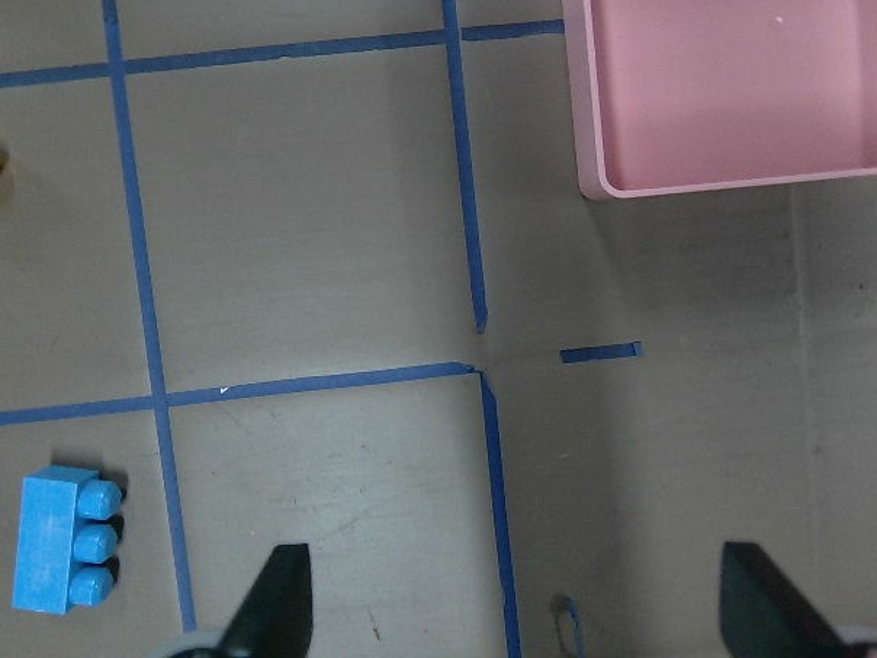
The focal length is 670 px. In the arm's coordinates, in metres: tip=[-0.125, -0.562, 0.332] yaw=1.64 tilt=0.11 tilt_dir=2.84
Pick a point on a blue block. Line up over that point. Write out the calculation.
Blue block: at (66, 559)
Where the gripper would land: (471, 383)
Gap right in the image ≈ -0.287 m
Gap up in the image ≈ -0.115 m
Image right, in the arm's axes = (cos(yaw), sin(yaw)) = (cos(1.64), sin(1.64)) = (-0.069, 0.998)
Image up, in the arm's axes = (-sin(yaw), cos(yaw)) = (-0.998, -0.069)
Move = gap right × image right + gap up × image up = -0.287 × (-0.069, 0.998) + (-0.115) × (-0.998, -0.069) = (0.135, -0.278) m
Goal = tip + move = (-0.125, -0.562) + (0.135, -0.278) = (0.010, -0.840) m
Length of the move = √(0.135² + (-0.278)²) = 0.309 m
Lined up before moving (within 0.02 m)? 0.309 ≥ 0.02, so no
